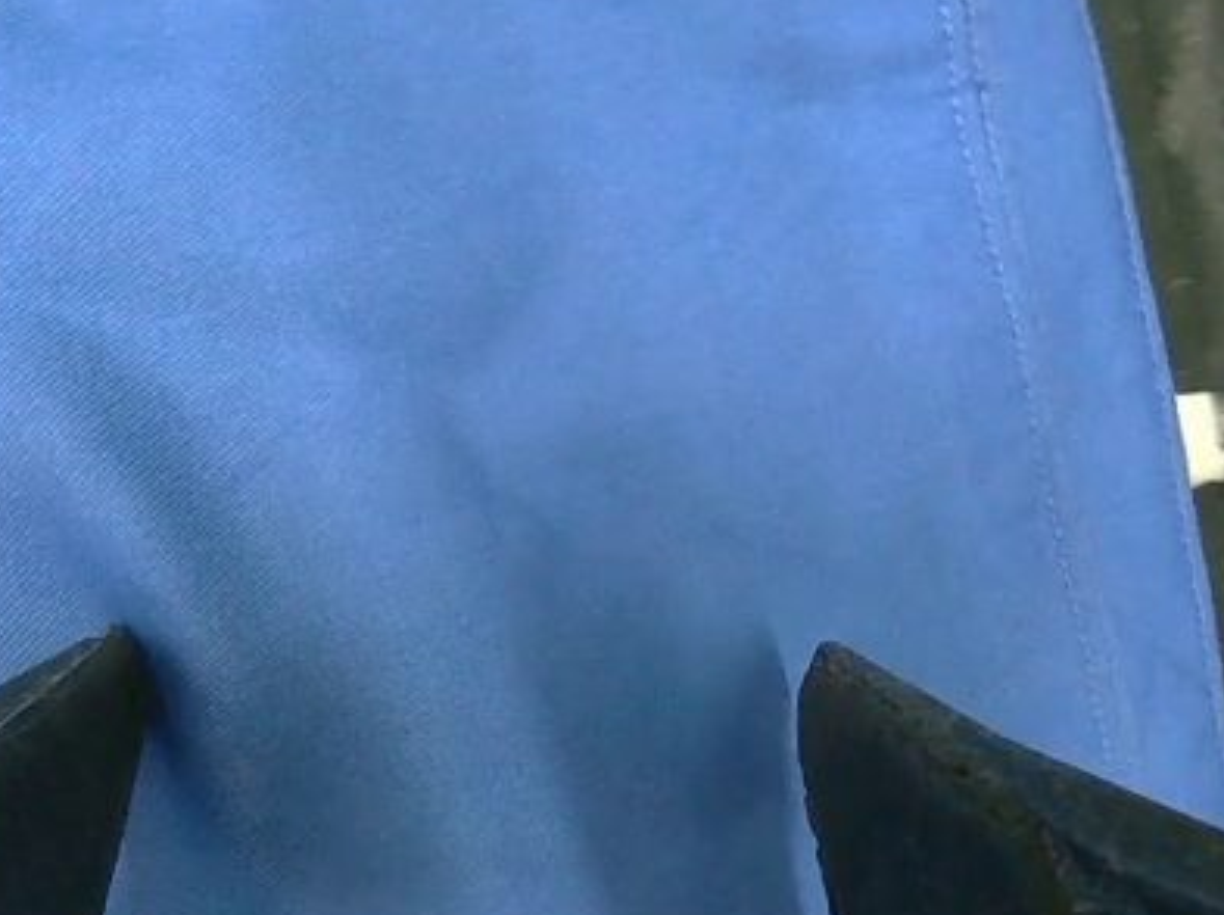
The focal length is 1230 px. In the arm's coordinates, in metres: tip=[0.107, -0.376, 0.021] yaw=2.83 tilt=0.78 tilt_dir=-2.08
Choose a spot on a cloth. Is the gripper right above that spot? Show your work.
Cloth: at (481, 250)
Going straight down, the gripper lands at: (465, 673)
Offset right in the picture ≈ 0.001 m
Offset up in the picture ≈ 0.051 m
Picture right, in the arm's axes = (cos(yaw), sin(yaw)) = (cos(2.83), sin(2.83)) = (-0.952, 0.307)
Picture up, in the arm's axes = (-sin(yaw), cos(yaw)) = (-0.307, -0.952)
Move = offset right · picture right + offset up · picture up = 0.001 · (-0.952, 0.307) + 0.051 · (-0.307, -0.952) = (-0.017, -0.048) m
New position = tip + move = (0.107, -0.376) + (-0.017, -0.048) = (0.090, -0.424) m
Distance to move = √((-0.017)² + (-0.048)²) = 0.051 m
Lined up (within 0.02 m)? 0.051 ≥ 0.02, so no
